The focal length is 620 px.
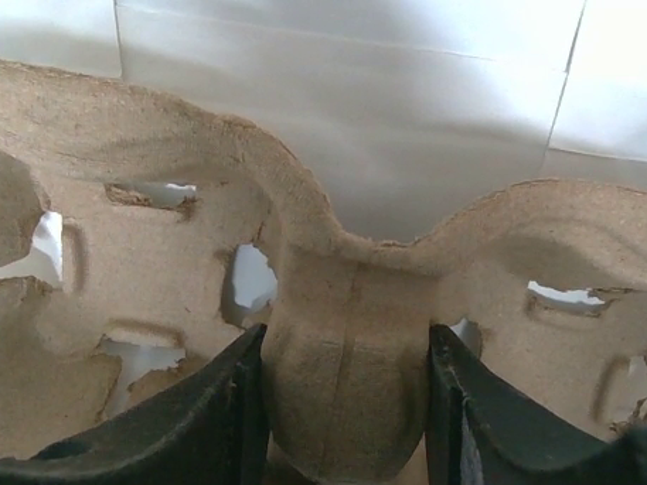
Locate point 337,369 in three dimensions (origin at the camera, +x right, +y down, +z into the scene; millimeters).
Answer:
(3, 25, 119)

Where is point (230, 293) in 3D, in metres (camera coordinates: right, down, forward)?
(-0.023, 0.013, 0.155)

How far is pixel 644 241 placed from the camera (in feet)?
0.368

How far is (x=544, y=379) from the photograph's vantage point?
5.89 inches

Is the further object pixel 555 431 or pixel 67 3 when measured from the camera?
pixel 67 3

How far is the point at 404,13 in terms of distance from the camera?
0.126 meters

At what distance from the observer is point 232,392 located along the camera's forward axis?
103mm

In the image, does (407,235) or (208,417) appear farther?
(407,235)

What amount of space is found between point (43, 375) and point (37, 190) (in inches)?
1.80

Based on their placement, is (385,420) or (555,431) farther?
(385,420)

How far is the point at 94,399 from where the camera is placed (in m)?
0.160

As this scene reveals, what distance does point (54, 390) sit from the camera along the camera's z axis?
0.510 ft

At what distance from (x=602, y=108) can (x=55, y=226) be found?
0.431ft

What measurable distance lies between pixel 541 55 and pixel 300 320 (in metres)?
0.074

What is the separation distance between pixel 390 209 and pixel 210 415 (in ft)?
0.243

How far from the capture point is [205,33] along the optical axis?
0.435ft

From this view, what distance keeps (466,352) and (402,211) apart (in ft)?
0.141

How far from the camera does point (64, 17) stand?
0.134 metres

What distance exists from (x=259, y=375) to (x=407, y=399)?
3.0 centimetres

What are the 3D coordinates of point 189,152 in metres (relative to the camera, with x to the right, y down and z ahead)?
(-0.024, -0.016, 0.115)

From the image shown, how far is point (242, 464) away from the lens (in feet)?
0.361

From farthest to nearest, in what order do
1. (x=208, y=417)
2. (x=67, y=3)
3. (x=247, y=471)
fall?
(x=67, y=3) → (x=247, y=471) → (x=208, y=417)

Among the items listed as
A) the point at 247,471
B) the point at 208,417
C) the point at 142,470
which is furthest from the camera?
the point at 247,471
